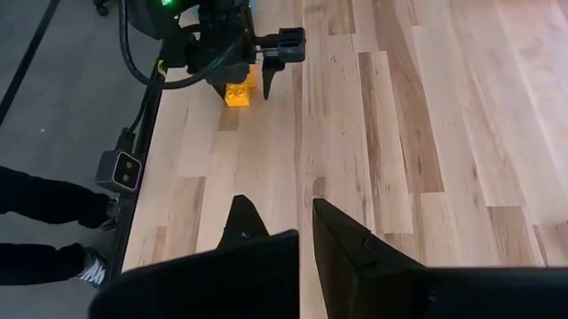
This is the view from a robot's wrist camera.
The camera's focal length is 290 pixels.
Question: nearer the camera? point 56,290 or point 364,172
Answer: Point 364,172.

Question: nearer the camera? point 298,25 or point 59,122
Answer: Point 298,25.

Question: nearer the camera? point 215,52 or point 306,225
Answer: Point 215,52.

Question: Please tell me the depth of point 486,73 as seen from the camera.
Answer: 16.2 in.

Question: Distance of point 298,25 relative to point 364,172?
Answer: 11.2 in.

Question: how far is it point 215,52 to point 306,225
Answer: 8.9 in.

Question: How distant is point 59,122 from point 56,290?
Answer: 35.0 in.

